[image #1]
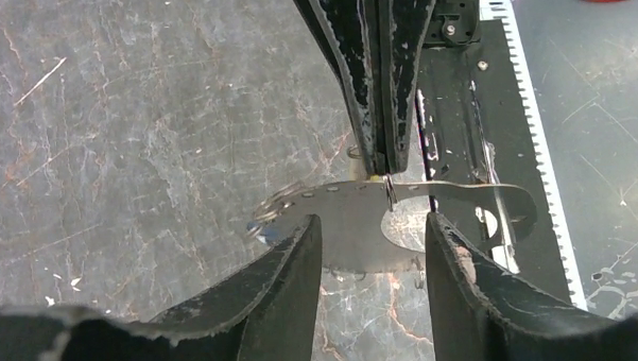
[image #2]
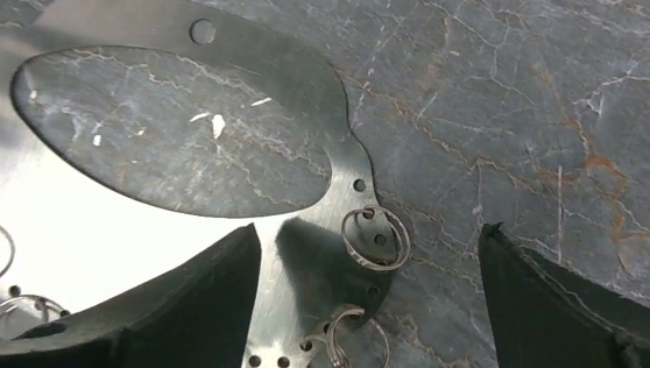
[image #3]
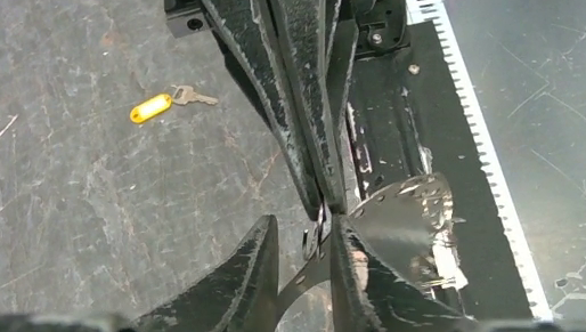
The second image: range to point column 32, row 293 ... 18 cm
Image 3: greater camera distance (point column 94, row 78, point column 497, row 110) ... point column 94, row 78
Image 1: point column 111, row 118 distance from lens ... 49 cm
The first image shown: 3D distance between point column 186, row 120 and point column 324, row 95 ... 14 cm
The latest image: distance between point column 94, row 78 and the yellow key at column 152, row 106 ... 9 cm
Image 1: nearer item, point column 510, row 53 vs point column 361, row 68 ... point column 361, row 68
